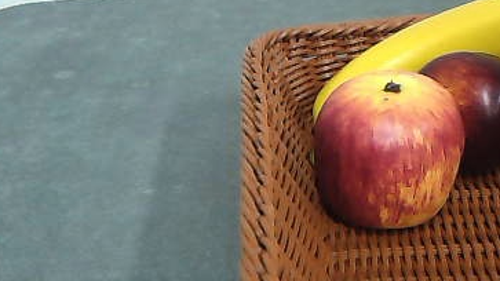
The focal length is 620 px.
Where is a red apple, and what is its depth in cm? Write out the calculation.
Position in the image: (387, 130)
Endpoints: (389, 73), (389, 227)
Apparent size = 227 - 73 = 154 px
Physical size ≈ 7.2 cm
Distance from the camera = focal length · physical size / apparent size = 620 · 7.2 / 154 = 29.0 cm
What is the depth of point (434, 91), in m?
0.287
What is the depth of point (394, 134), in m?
0.272
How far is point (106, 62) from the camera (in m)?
0.546
